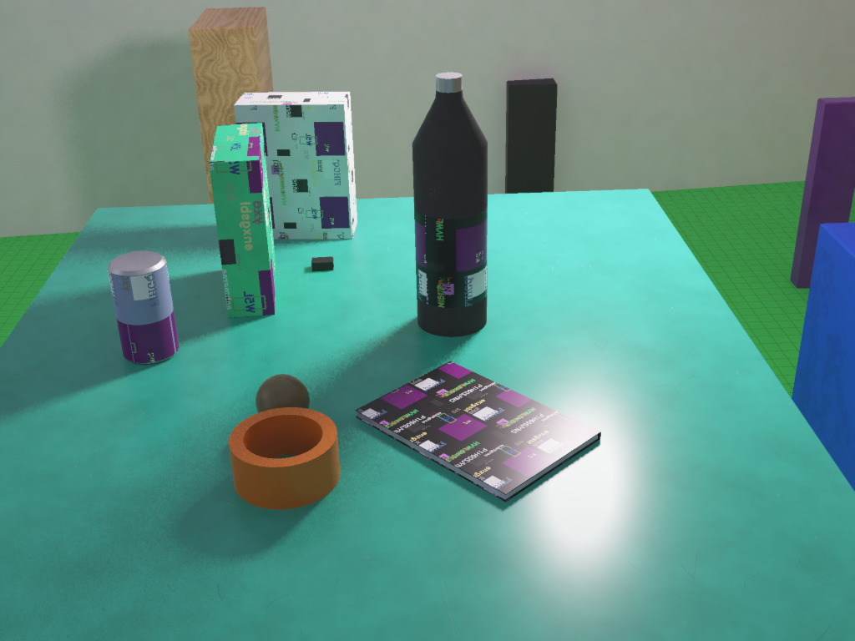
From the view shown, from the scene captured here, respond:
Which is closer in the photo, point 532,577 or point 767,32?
point 532,577

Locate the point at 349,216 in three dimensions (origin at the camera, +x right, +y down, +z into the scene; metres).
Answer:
(-0.116, -0.155, 1.524)

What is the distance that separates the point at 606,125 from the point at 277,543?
334.5cm

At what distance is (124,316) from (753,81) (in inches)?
133.59

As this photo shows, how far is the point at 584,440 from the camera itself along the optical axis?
1.031 m

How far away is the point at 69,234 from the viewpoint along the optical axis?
3.888 m

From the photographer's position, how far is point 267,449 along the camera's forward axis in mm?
1025

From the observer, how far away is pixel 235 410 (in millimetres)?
1115

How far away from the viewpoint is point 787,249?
3.602 meters

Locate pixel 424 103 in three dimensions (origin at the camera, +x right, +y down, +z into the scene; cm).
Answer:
(-1.1, -82.0, 386.7)

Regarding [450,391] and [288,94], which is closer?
[450,391]

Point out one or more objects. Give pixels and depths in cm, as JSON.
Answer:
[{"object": "block", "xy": [322, 264], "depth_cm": 143.5}]

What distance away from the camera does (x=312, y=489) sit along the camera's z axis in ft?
3.146

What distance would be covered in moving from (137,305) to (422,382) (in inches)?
13.33

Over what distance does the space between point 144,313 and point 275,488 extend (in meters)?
0.337

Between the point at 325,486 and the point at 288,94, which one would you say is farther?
the point at 288,94

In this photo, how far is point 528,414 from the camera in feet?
3.533

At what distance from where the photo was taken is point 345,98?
4.823 feet
